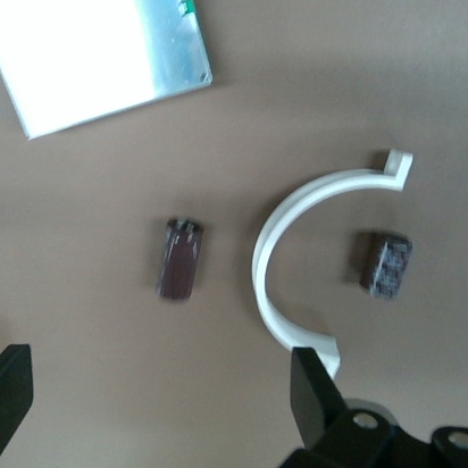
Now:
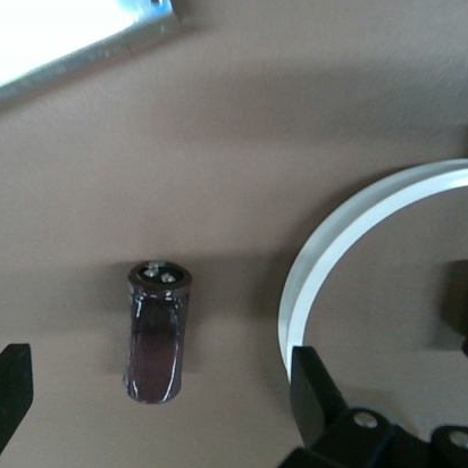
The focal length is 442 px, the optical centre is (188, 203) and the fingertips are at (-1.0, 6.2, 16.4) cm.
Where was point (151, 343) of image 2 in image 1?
[176, 268]
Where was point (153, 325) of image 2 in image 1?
[179, 257]
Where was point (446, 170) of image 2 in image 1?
[353, 177]
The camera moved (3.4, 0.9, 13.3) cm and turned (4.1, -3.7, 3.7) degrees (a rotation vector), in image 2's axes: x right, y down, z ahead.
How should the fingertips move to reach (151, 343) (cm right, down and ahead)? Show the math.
Match in image 1: (176, 268)
Lens distortion: small
With the camera's turn undone = (176, 268) rotated by (-4.1, 3.7, -3.7) degrees = (210, 300)
Shift in x = 210 − 151 = 59 px
Pixels from centre = 210 − 188 = 22 px
Depth = (focal length × move right − pixels from centre × move ahead) ÷ shift = (442 × 3.4 − 22 × 13.3) ÷ 59 = (1502.8 − 292.6) ÷ 59 = 1210.2 ÷ 59 = 20.5 cm
Right of the camera = (x − centre x) × depth ÷ focal length = (151 − 188) × 20.5 ÷ 442 = -1.7 cm
Down from the camera = (y − centre y) × depth ÷ focal length = (343 − 203) × 20.5 ÷ 442 = 6.5 cm
From the fingertips = (right, down, depth) − fingertips = (-1.7, 6.5, 20.5) − (-1.0, 6.2, 16.4) = (-0.7, 0.3, 4.1) cm
Between the fingers? no
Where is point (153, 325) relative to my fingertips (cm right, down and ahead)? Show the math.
Match in image 1: (179, 257)
Lens distortion: small
With the camera's turn undone = (179, 257) rotated by (-4.1, 3.7, -3.7) degrees = (212, 289)
Shift in x = 212 − 153 = 59 px
Pixels from centre = 212 − 188 = 24 px
Depth = (focal length × move right − pixels from centre × move ahead) ÷ shift = (442 × 3.4 − 24 × 13.3) ÷ 59 = (1502.8 − 319.2) ÷ 59 = 1183.6 ÷ 59 = 20.1 cm
Right of the camera = (x − centre x) × depth ÷ focal length = (153 − 188) × 20.1 ÷ 442 = -1.6 cm
Down from the camera = (y − centre y) × depth ÷ focal length = (325 − 203) × 20.1 ÷ 442 = 5.5 cm
From the fingertips = (right, down, depth) − fingertips = (-1.6, 5.5, 20.1) − (-1.0, 6.2, 16.4) = (-0.6, -0.7, 3.7) cm
Between the fingers? no
